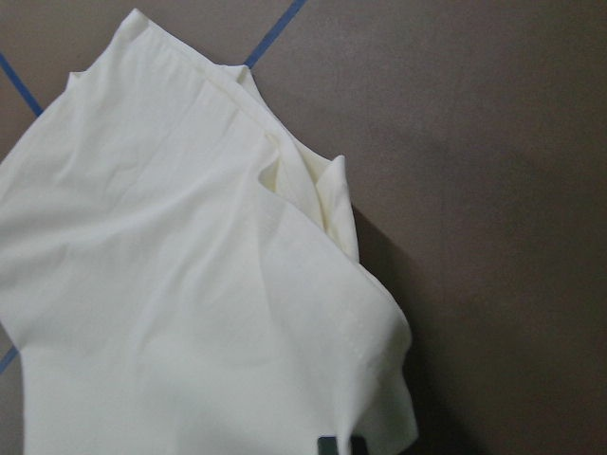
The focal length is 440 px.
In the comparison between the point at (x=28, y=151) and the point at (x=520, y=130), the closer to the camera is the point at (x=520, y=130).
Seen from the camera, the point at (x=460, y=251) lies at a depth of 0.276 m.
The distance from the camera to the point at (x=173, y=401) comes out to 0.324 m.
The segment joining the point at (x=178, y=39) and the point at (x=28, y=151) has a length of 0.199 m.
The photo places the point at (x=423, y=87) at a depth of 0.308 m.
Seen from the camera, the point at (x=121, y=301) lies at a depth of 0.367 m.
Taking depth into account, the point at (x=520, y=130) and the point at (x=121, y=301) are 0.327 m apart.
